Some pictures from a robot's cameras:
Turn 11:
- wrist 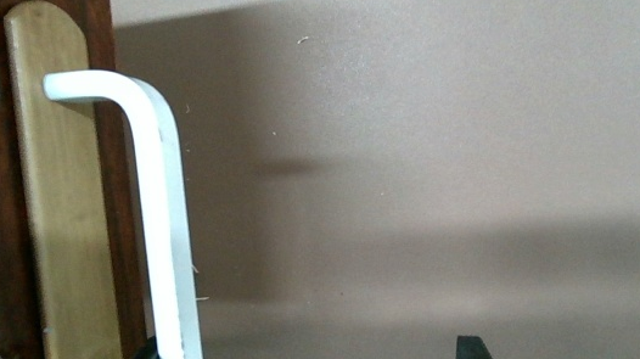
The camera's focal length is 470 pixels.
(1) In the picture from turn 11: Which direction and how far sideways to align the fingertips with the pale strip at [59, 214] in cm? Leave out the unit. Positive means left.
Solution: +7.3
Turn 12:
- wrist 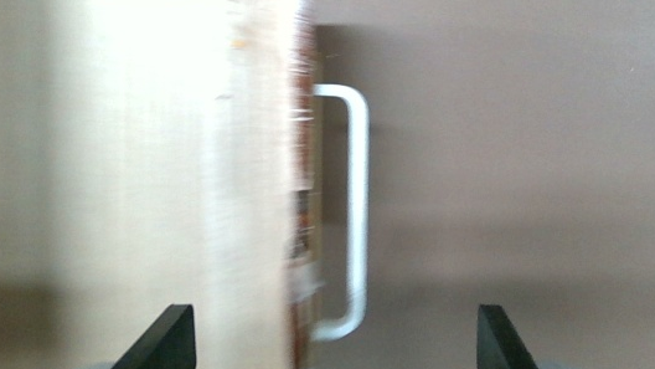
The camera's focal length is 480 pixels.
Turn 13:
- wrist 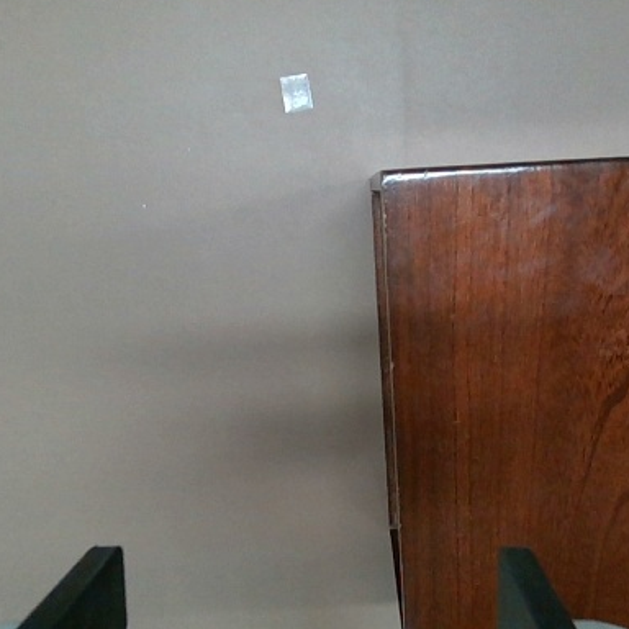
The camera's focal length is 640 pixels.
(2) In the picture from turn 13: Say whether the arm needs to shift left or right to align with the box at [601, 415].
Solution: right
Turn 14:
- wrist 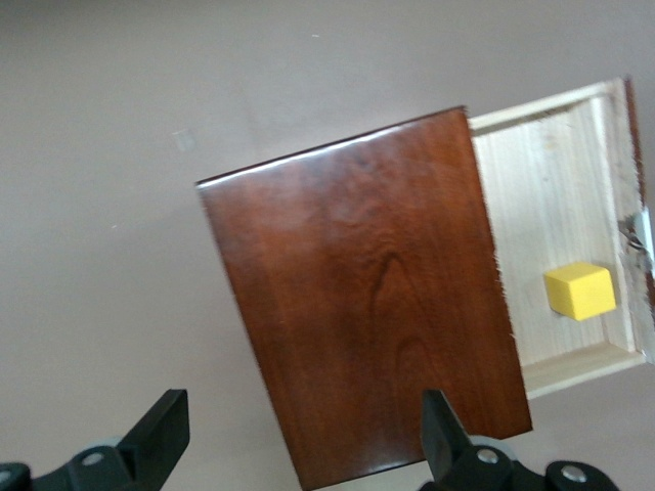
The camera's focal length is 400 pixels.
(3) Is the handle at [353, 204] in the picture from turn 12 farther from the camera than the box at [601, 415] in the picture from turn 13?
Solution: yes
